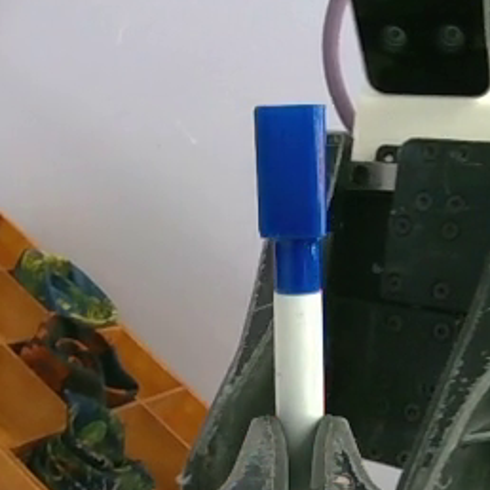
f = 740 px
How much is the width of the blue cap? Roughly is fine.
The blue cap: about 1 centimeter.
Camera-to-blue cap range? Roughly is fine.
Roughly 12 centimeters.
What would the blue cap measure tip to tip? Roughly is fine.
About 2 centimeters.
